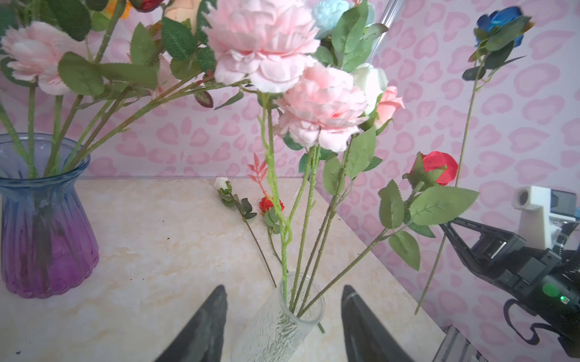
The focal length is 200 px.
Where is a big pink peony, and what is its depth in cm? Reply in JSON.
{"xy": [260, 33], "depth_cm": 11.3}
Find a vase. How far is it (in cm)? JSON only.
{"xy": [275, 333], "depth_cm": 26.7}
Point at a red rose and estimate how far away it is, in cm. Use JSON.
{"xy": [262, 204], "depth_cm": 67.2}
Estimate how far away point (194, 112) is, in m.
0.594
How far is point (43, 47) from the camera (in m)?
0.209
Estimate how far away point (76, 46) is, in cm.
21.7
